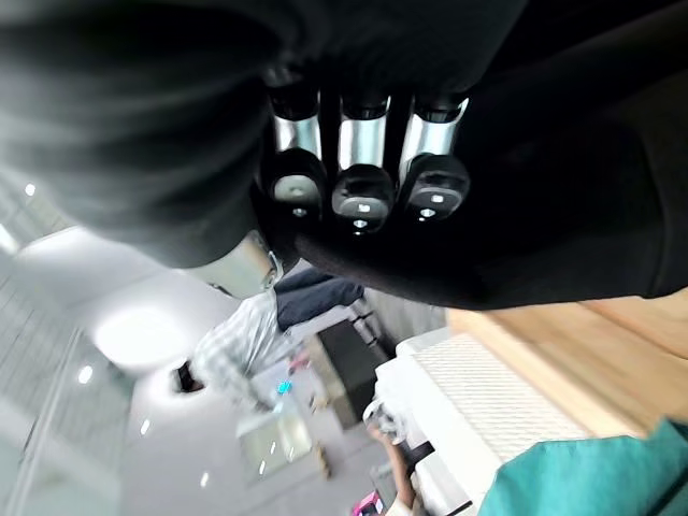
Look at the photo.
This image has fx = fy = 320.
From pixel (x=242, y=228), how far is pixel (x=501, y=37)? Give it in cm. approximately 6.8 cm
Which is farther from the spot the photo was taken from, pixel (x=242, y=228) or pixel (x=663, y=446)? pixel (x=663, y=446)
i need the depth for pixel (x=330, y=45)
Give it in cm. approximately 6.2 cm
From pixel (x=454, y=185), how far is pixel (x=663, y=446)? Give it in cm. approximately 17.2 cm
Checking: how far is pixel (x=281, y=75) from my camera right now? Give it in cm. approximately 7.0 cm
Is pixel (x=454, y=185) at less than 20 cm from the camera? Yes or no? yes
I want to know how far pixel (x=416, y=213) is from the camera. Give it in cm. approximately 9.4 cm
